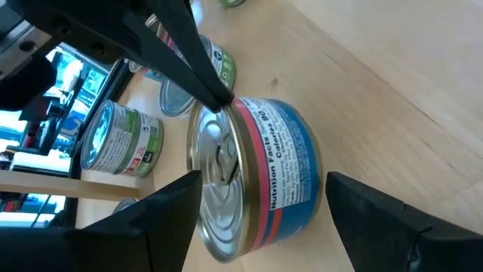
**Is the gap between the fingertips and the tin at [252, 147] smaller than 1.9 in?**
Yes.

